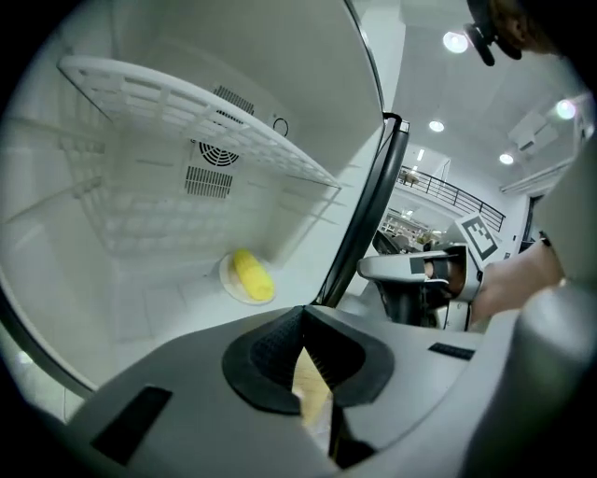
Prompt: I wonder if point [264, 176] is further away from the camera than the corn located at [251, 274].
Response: Yes.

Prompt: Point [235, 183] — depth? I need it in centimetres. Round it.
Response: Estimated at 27 centimetres.

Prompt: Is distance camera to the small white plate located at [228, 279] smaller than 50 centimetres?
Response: Yes.

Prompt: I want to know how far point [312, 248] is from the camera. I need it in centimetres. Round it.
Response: It's roughly 32 centimetres from the lens.

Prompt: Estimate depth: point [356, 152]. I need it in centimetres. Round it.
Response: 25 centimetres.

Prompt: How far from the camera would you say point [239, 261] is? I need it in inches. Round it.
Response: It's about 11 inches away.

